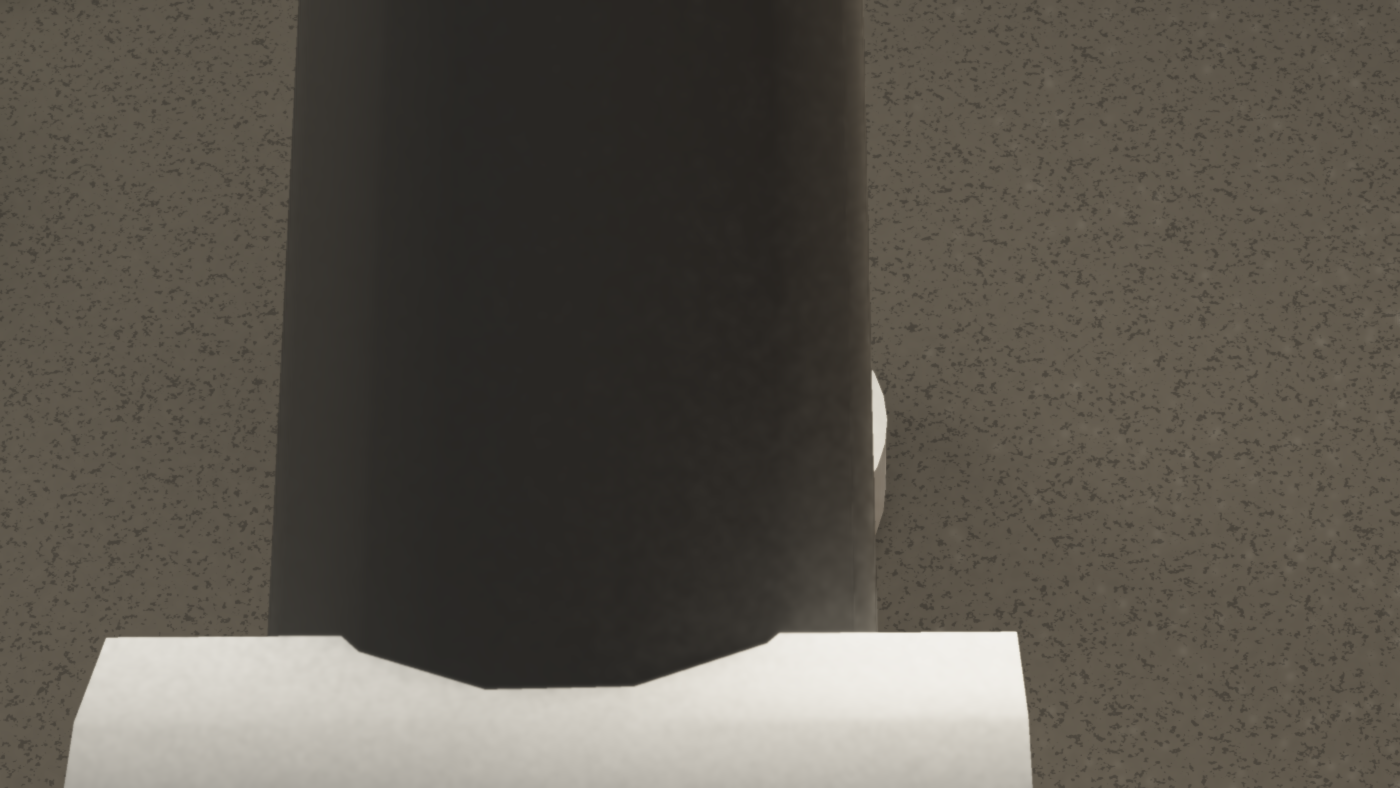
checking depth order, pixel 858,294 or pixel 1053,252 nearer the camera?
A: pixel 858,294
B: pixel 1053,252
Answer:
A
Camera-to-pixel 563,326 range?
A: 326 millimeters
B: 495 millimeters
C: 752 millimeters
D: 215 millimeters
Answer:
A
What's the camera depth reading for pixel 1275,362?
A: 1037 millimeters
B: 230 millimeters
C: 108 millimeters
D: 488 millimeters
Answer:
A
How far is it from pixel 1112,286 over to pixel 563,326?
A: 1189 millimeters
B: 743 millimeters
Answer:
B
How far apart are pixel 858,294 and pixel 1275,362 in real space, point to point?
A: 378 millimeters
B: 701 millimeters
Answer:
B
